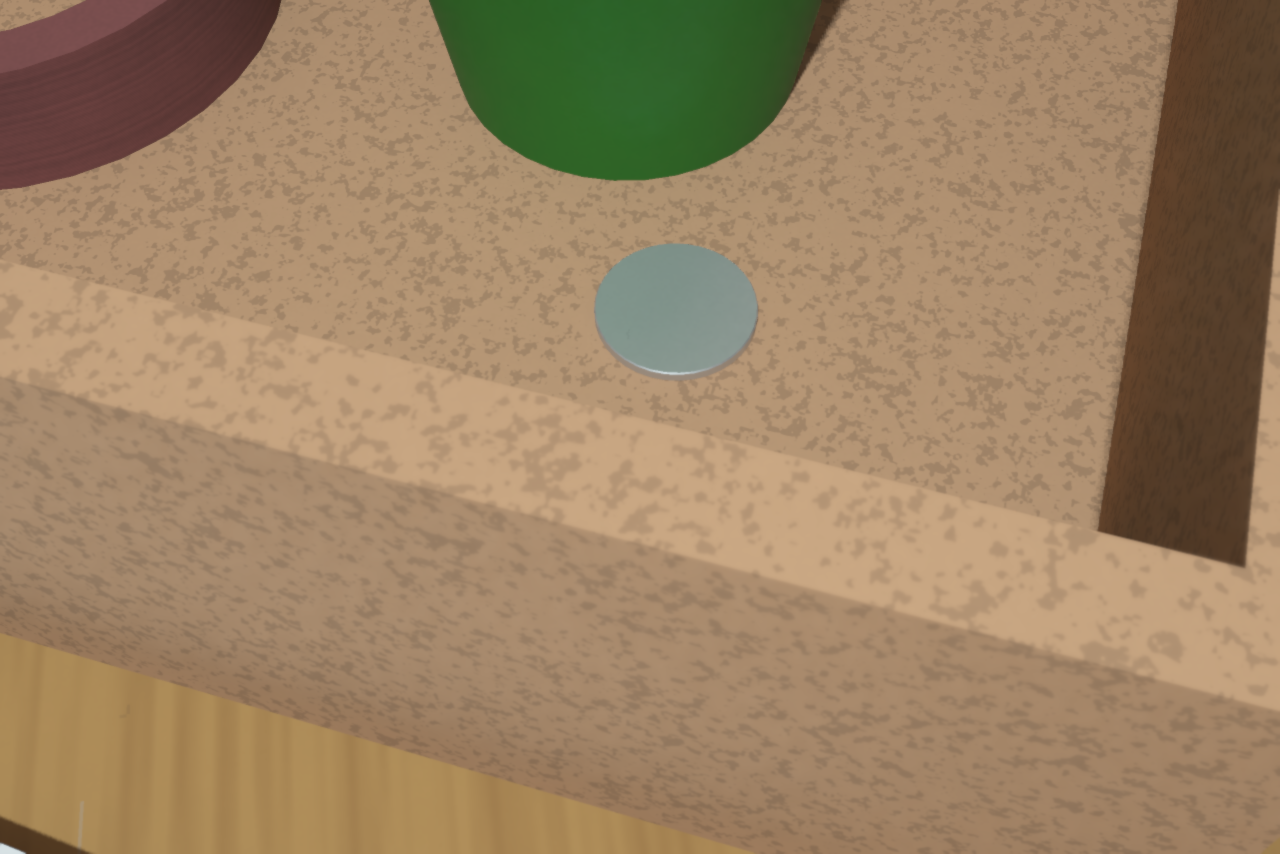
[request] Could you tell me how far apart the coin at <676, 311> and the spot at pixel <483, 210> really are? Answer in inches.
[reply] 1.5
[request] Which is the more distant of the spot at pixel <151, 622> and the spot at pixel <483, 210>?
[reply] spot at pixel <483, 210>
[request] How far back from the lens is the coin at <676, 311>? Answer in inches.
[reply] 9.0
